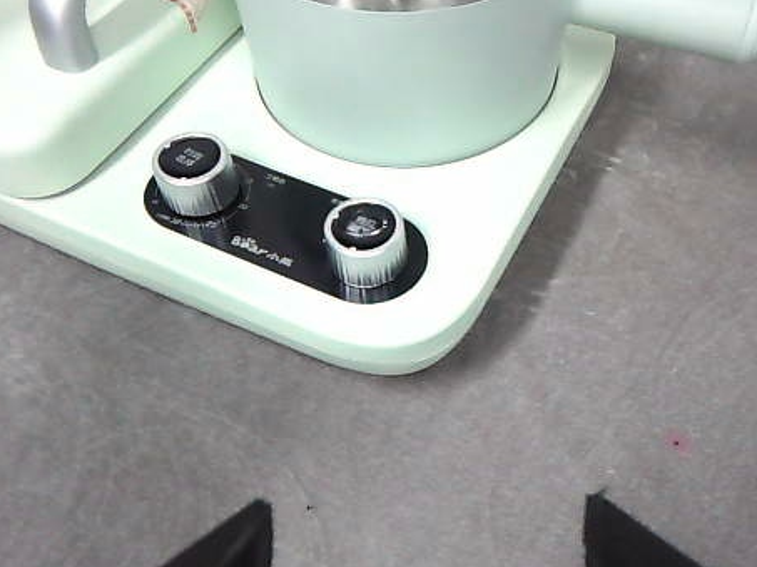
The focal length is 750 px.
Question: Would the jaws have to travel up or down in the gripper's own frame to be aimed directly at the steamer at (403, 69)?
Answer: Up.

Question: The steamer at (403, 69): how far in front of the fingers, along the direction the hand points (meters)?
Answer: About 0.220 meters.

